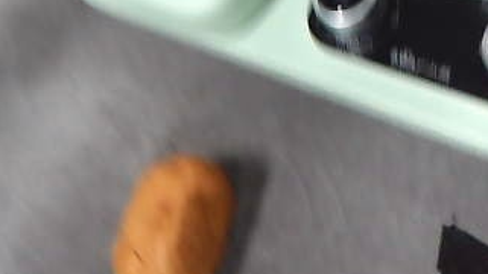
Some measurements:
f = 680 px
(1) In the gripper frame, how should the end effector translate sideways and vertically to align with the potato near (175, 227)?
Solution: 1.4 centimetres left; 12.4 centimetres down
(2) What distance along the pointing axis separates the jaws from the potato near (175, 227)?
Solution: about 20.0 centimetres
